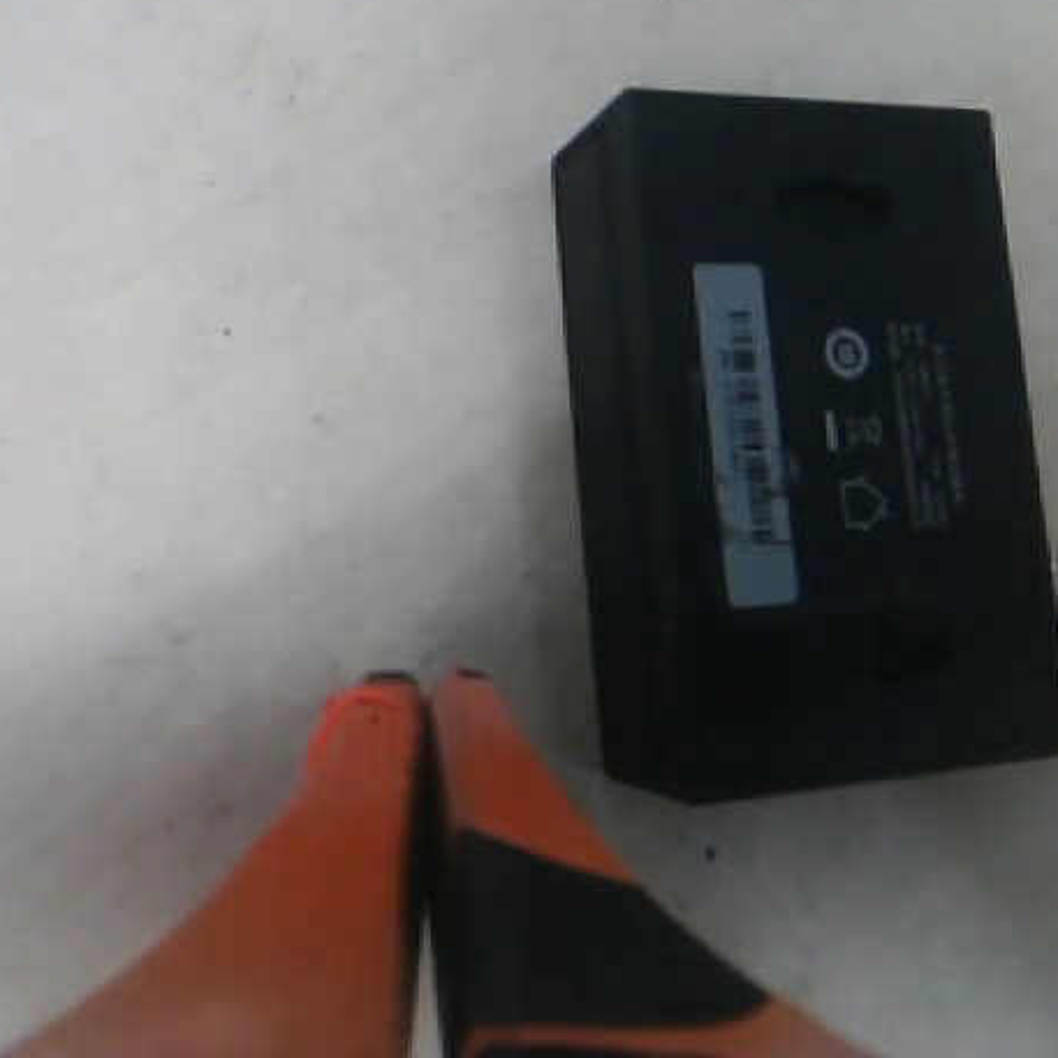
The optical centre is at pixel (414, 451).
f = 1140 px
Along the camera axes (x right, y down, z forward), how far is the white label from the camera in each direction? Give signed values in cm.
(3.9, 1.3, 12.9)
